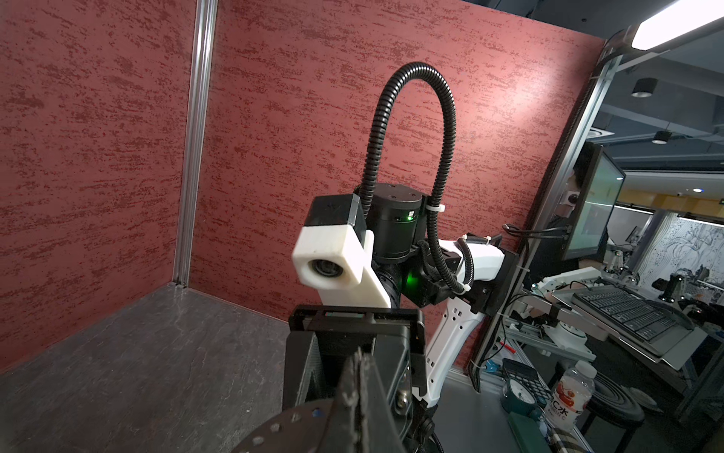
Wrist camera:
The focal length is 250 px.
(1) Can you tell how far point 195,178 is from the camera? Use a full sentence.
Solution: The estimated depth of point 195,178 from the camera is 31.7 inches.
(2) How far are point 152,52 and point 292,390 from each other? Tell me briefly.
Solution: Straight-line distance, point 152,52 to point 292,390: 30.9 inches.
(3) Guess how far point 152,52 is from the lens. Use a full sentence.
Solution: Point 152,52 is at a depth of 23.4 inches.
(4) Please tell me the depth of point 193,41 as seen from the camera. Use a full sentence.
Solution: The scene depth at point 193,41 is 27.4 inches.
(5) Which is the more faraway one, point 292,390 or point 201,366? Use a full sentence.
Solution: Ranking point 292,390 and point 201,366 by depth, the farther comes out as point 201,366.
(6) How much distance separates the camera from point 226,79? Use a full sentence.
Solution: In camera coordinates, point 226,79 has a depth of 29.2 inches.
